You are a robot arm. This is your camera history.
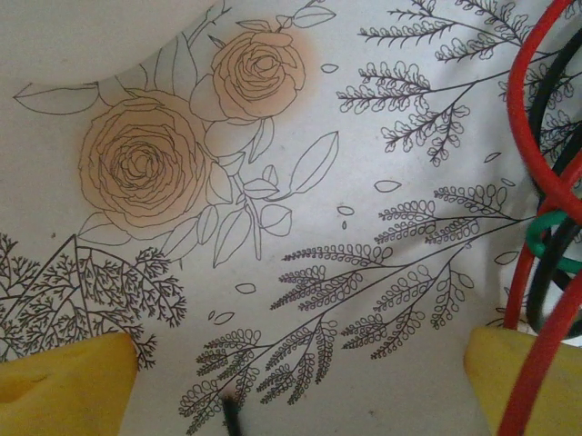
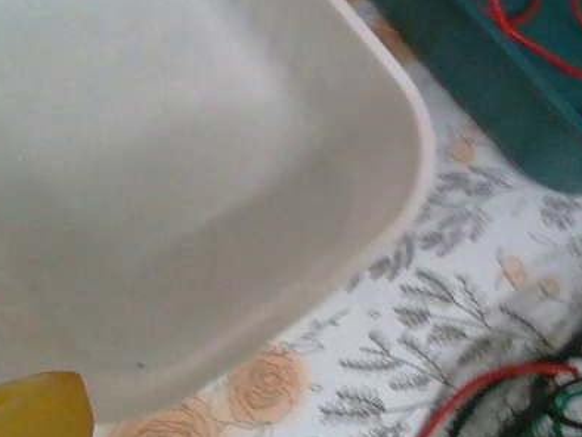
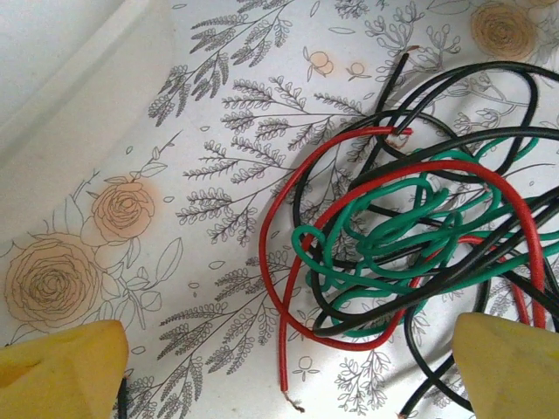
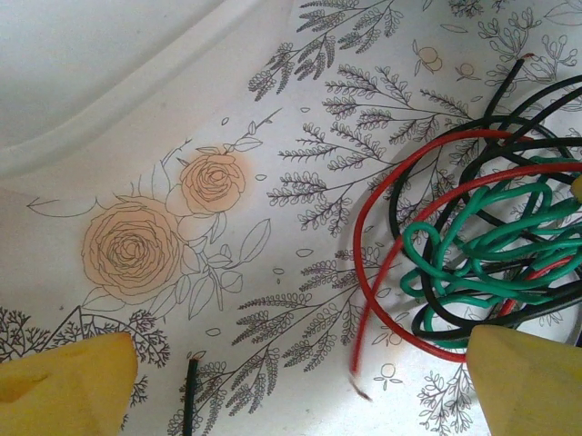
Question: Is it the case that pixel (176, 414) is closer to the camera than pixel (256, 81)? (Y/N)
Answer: Y

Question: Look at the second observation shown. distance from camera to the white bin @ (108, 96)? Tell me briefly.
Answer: That's 10.2 inches.

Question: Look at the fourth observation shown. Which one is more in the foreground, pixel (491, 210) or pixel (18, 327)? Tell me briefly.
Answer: pixel (18, 327)

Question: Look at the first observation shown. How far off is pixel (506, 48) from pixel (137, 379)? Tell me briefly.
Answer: Roughly 5.4 inches.

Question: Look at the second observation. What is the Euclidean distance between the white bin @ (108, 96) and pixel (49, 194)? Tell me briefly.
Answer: That's roughly 1.9 inches.

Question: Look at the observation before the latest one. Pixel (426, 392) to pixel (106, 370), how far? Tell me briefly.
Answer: Approximately 5.1 inches.

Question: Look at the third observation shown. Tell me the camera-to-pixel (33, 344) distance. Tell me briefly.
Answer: About 3.0 inches from the camera.

